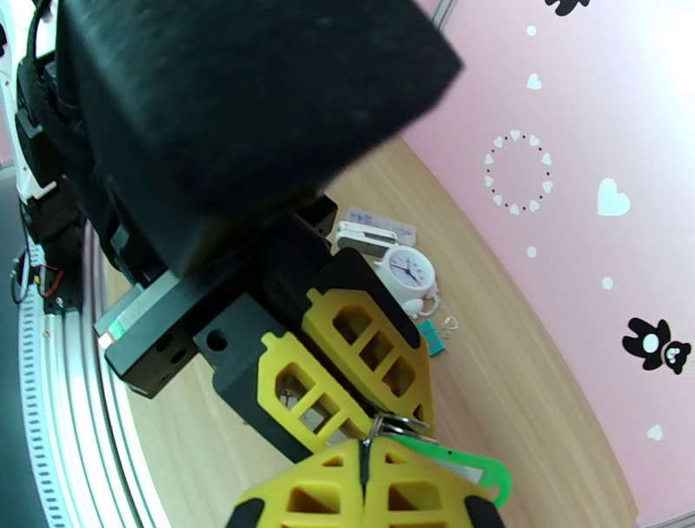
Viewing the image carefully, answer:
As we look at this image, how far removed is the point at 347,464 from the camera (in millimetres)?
75

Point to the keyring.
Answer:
(392, 428)

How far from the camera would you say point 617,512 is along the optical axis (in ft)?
1.40

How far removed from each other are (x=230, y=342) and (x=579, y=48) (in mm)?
714

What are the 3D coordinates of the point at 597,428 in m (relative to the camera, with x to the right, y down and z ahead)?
(0.459, 0.301, 0.538)

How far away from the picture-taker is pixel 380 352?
11.0cm

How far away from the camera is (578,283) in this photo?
584mm

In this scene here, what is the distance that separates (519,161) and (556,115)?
0.420 feet

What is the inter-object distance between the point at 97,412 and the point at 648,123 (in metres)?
0.88

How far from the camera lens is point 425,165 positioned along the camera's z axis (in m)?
0.87

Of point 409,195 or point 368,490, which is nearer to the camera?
point 368,490

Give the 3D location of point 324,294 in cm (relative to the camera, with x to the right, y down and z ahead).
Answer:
(-1.0, 0.6, 10.1)

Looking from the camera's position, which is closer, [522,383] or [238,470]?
[238,470]

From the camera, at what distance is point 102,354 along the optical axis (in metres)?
0.35

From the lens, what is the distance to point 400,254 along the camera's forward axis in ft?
1.88

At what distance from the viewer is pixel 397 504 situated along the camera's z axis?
0.242 feet

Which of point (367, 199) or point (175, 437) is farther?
point (367, 199)

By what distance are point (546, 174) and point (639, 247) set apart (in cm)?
22.9
